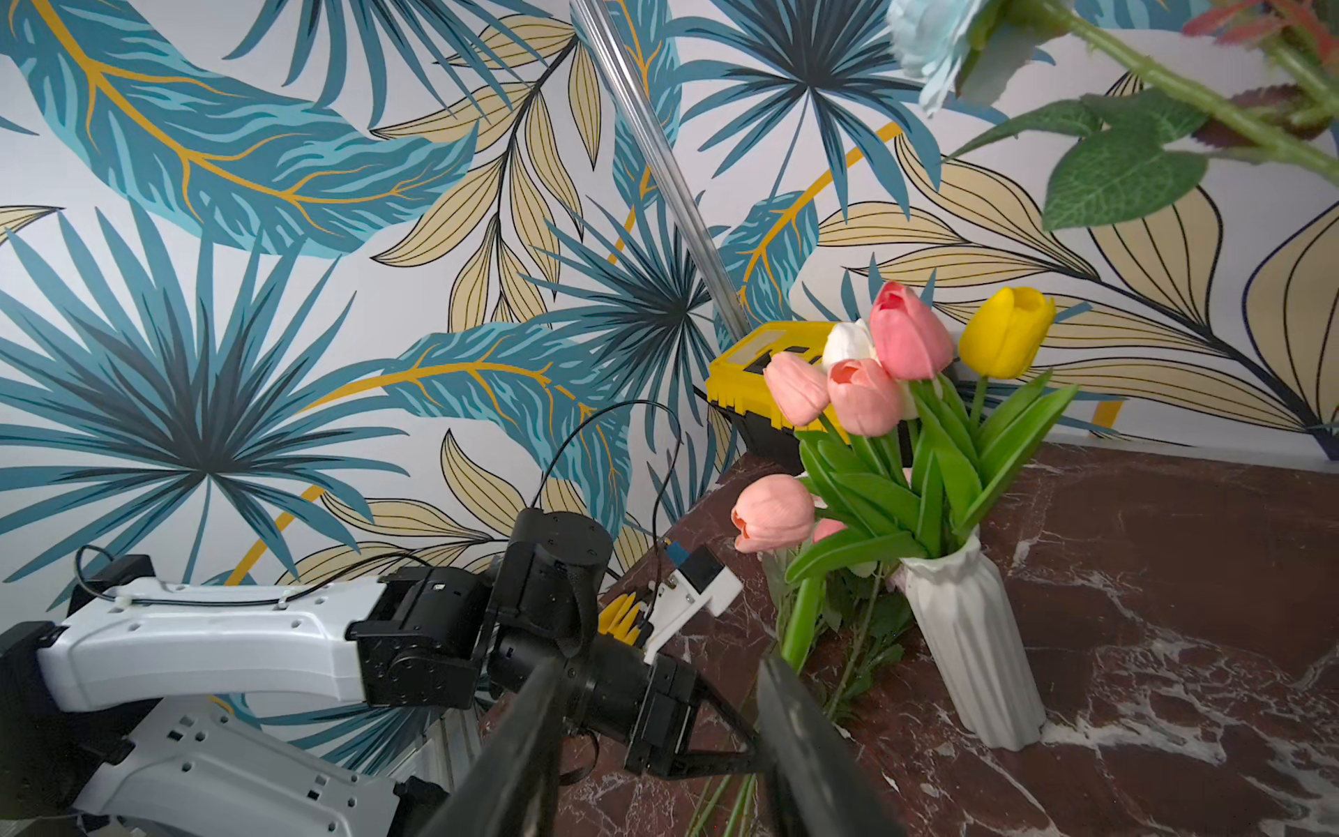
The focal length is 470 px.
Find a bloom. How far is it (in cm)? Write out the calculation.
Pixel: (867, 396)
Edges: (863, 360), (866, 436)
Size in pixels = √((866 - 863)² + (436 - 360)²) = 76 px
Physical size ≈ 3.8 cm
Distance = focal length × physical size / size in pixels = 470 × 3.8 / 76 = 23.5 cm
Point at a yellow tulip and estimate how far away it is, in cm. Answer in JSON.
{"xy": [1011, 323], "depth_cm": 23.0}
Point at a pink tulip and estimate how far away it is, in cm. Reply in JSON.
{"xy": [913, 344], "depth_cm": 22.1}
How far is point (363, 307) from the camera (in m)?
0.63
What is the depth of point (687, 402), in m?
0.90
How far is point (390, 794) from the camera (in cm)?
40.2
